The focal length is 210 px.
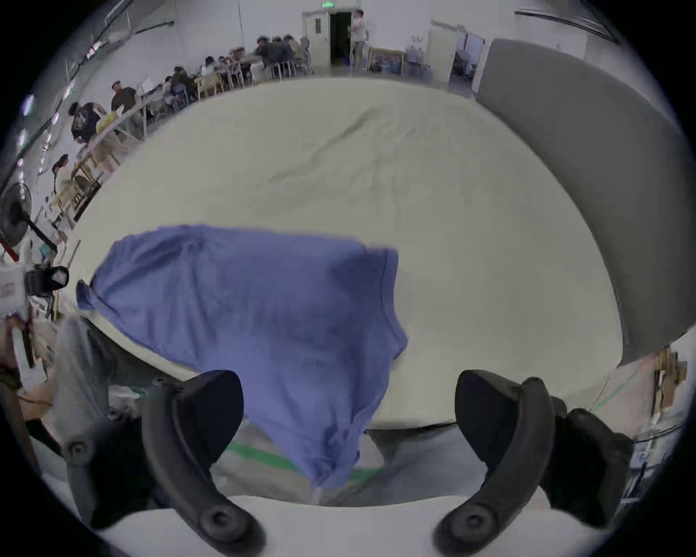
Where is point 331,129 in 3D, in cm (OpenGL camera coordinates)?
(-4.3, 39.8, -45.6)

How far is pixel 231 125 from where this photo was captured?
47.1 centimetres

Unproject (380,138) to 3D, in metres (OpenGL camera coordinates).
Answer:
(0.087, 0.374, -0.464)

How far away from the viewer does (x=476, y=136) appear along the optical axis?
0.515m

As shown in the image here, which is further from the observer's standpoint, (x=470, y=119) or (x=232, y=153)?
(x=470, y=119)

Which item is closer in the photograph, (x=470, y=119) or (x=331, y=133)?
(x=331, y=133)

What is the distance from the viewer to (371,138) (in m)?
0.461

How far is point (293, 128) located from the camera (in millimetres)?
455

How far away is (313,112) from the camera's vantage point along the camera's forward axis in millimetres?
467

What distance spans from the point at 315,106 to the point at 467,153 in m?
0.495

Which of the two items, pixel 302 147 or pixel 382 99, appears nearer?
pixel 302 147

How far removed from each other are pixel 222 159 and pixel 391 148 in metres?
0.454

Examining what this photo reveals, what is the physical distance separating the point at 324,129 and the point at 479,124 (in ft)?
1.962

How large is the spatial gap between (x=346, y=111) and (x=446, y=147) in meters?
0.311

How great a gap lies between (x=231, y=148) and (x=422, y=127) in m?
0.552

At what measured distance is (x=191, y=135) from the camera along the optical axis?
47.8 cm

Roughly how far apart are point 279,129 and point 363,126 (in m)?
0.232

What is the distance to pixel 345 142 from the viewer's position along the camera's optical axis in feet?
1.489

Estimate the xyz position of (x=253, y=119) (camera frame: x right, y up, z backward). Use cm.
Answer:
(-29.4, 49.6, -47.5)

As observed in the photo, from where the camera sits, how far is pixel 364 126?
1.523ft

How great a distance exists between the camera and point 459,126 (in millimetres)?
516
